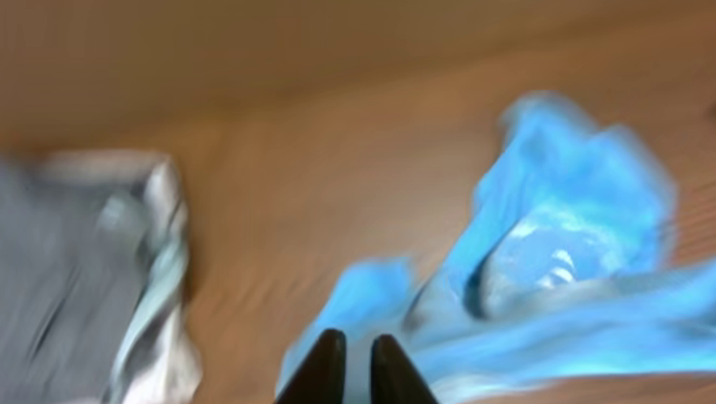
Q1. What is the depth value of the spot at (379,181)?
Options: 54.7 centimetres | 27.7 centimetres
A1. 54.7 centimetres

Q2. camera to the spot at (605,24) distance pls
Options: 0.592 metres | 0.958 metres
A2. 0.592 metres

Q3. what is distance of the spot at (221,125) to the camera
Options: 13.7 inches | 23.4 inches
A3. 23.4 inches

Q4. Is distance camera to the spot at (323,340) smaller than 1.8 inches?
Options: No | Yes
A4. No

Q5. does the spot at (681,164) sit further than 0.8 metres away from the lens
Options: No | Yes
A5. No

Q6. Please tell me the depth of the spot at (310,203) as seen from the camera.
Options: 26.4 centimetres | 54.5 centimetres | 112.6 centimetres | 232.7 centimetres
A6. 54.5 centimetres

